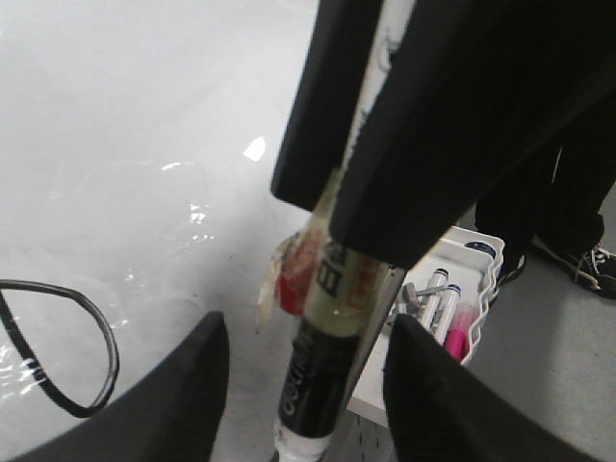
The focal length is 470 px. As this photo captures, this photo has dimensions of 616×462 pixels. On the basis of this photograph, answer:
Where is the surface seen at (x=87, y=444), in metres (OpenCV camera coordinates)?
(-0.029, 0.031, 0.064)

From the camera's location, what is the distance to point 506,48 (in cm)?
6.9

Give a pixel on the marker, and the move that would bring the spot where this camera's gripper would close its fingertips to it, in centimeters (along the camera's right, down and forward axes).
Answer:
(313,384), offset (0.1, 0.6, -1.0)

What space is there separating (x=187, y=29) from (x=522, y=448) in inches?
9.73

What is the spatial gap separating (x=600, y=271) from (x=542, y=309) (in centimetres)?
18.2

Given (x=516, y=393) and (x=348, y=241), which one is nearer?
(x=348, y=241)

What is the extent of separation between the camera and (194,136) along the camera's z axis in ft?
0.768

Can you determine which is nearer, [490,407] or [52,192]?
[490,407]

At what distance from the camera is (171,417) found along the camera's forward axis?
71mm

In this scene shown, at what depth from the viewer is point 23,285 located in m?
0.167

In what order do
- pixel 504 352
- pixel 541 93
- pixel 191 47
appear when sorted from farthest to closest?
pixel 504 352, pixel 191 47, pixel 541 93

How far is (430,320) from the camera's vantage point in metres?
0.445

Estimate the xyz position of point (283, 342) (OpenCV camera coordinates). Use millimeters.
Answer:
(-12, 62, 226)

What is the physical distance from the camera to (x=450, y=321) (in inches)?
17.49

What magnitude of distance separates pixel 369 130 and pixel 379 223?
0.017 metres

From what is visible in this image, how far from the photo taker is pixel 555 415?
1.126 metres

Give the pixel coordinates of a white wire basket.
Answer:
(472,280)

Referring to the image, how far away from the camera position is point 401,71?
74mm

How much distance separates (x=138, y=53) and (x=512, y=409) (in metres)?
0.219
